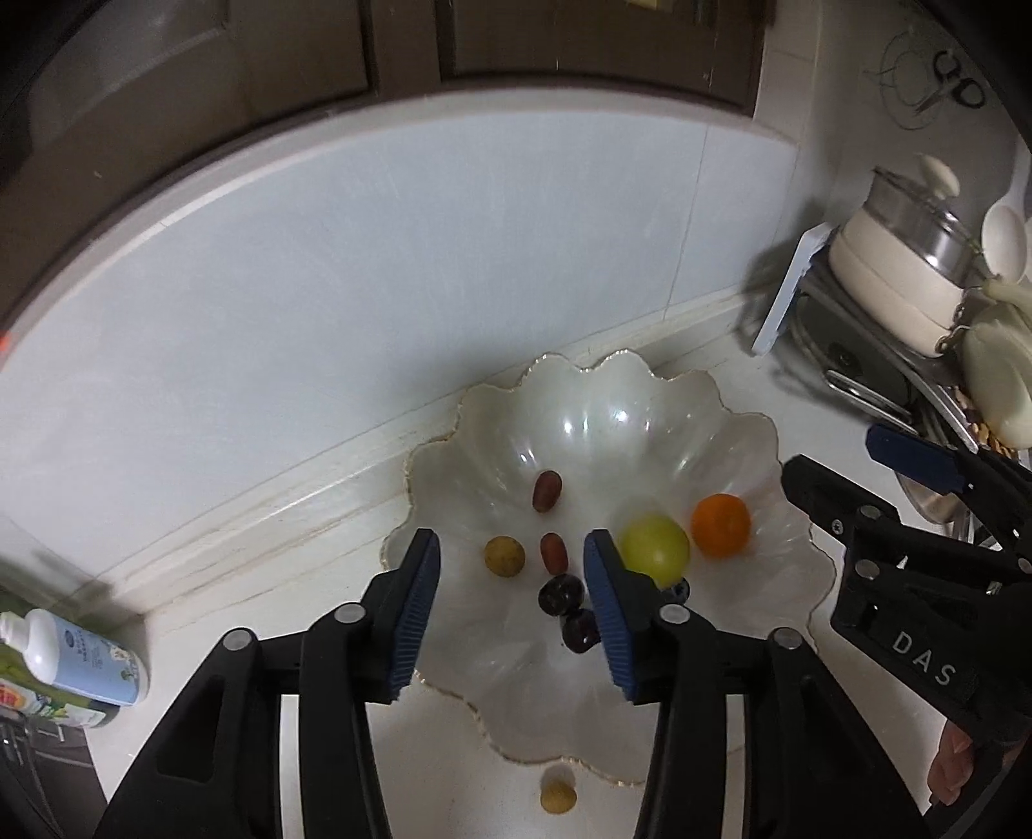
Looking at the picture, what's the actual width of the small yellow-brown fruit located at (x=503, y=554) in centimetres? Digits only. 2.6
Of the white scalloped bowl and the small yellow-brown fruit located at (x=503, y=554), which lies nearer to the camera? small yellow-brown fruit
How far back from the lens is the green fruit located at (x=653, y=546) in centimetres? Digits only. 21.7
